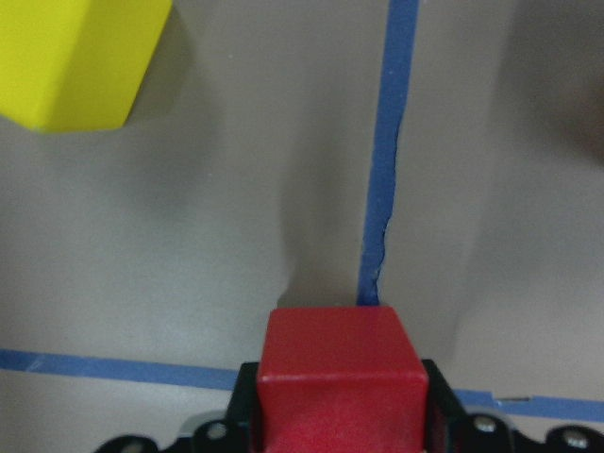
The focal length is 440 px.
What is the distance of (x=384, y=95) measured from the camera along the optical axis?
0.155 m

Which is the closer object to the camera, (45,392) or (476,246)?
(476,246)

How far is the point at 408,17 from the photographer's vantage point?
0.486 feet

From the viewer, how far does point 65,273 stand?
0.580 feet

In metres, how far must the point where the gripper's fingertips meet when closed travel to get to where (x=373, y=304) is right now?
0.035

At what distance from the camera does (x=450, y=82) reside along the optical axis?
15.2cm

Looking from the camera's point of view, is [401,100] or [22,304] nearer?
[401,100]

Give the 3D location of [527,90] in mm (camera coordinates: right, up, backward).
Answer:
(76, 47, -152)

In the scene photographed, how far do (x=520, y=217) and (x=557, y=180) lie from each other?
0.018 meters

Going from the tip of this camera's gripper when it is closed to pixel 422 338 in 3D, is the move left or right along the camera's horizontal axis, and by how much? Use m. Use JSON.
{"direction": "right", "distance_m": 0.035}

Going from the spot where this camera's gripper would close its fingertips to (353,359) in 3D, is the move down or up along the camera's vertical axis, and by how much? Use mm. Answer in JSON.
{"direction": "up", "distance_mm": 18}

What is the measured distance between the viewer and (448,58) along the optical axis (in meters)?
0.151

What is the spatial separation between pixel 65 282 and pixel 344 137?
127 mm

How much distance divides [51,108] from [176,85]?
0.169 ft

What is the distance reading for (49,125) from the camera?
0.116 m

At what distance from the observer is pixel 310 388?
4.95 inches

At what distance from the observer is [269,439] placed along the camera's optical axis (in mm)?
129

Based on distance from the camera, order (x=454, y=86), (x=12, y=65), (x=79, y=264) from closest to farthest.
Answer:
(x=12, y=65) < (x=454, y=86) < (x=79, y=264)

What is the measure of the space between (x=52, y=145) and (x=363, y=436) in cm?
15.0

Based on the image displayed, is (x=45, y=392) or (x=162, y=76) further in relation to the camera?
(x=45, y=392)

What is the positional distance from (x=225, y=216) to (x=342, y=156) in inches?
1.97

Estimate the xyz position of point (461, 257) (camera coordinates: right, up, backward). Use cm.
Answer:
(5.9, -1.3, -16.7)

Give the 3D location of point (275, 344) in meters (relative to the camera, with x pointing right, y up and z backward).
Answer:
(-0.011, -0.040, -0.142)

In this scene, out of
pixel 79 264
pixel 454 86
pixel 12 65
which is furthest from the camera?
pixel 79 264

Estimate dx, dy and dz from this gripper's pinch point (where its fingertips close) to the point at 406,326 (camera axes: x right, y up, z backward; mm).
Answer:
(29, 19, -15)

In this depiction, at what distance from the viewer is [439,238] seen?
165 mm

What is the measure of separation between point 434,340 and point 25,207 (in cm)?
17.1
